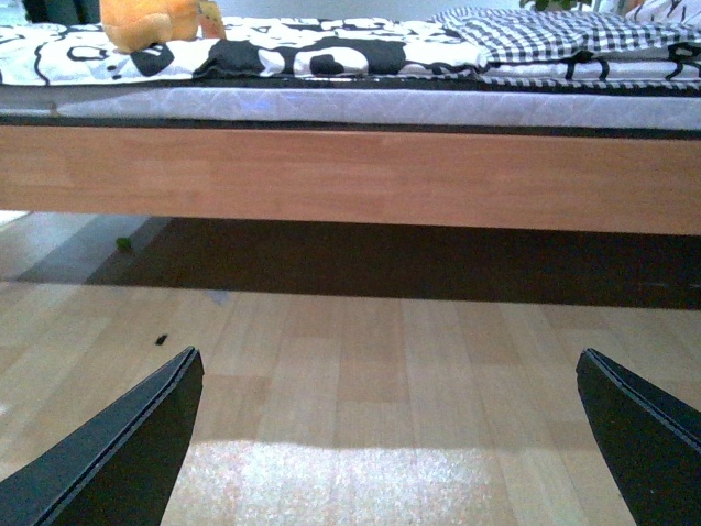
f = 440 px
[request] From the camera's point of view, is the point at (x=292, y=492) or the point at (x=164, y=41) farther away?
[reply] point at (x=164, y=41)
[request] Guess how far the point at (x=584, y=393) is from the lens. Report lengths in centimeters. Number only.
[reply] 9.7
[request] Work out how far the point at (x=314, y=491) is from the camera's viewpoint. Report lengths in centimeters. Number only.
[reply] 63.0
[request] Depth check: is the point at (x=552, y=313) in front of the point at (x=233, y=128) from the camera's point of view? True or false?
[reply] false
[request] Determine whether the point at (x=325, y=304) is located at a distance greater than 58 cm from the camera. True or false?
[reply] true
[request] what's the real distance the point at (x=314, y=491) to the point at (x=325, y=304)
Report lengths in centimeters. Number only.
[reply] 46.4
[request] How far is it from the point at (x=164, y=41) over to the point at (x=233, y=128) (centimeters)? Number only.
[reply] 27.3
